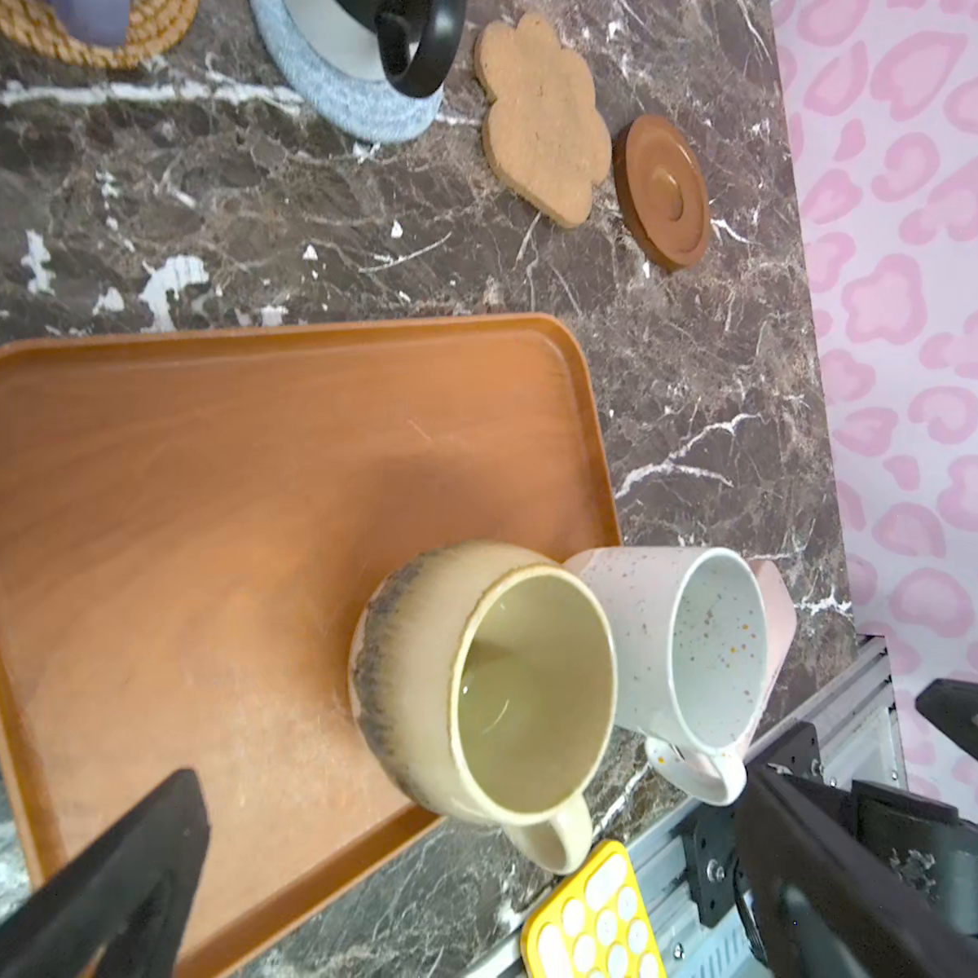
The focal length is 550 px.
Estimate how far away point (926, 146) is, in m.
0.56
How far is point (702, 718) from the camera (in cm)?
27.7
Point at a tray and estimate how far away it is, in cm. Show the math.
Pixel: (186, 491)
Endpoints: (237, 331), (351, 885)
Size in pixels = √((351 − 237)² + (885 − 331)²) = 566 px
Physical size ≈ 22.2 cm
Distance from the camera = focal length × physical size ÷ size in pixels = 550 × 22.2 ÷ 566 = 21.6 cm
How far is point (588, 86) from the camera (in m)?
0.38
